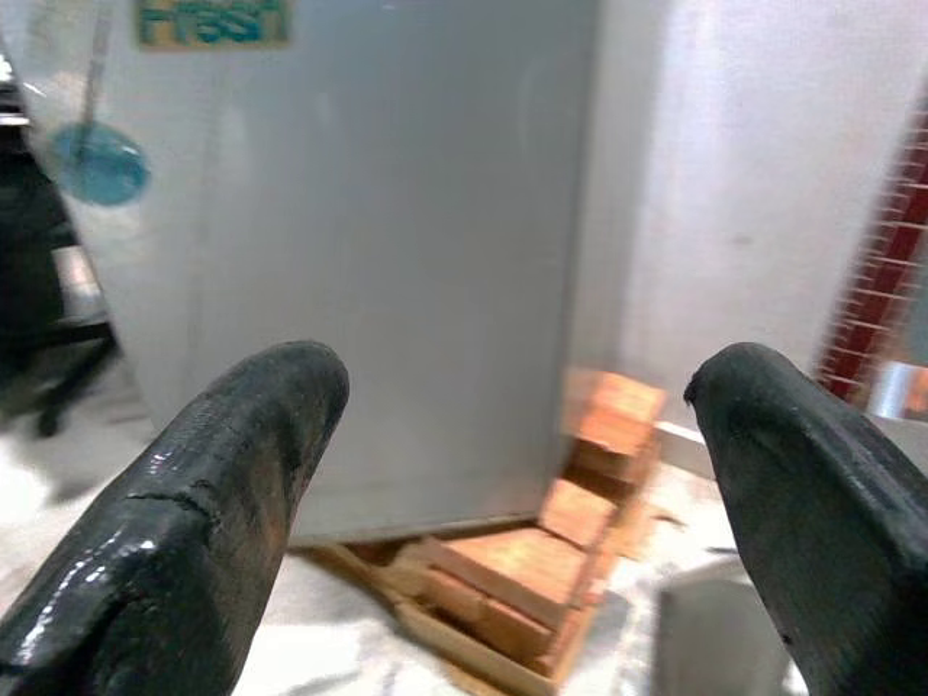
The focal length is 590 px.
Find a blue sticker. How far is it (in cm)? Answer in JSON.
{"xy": [102, 167], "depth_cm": 47.4}
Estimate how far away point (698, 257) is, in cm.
89.7
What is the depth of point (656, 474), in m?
1.067
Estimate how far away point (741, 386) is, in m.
0.086
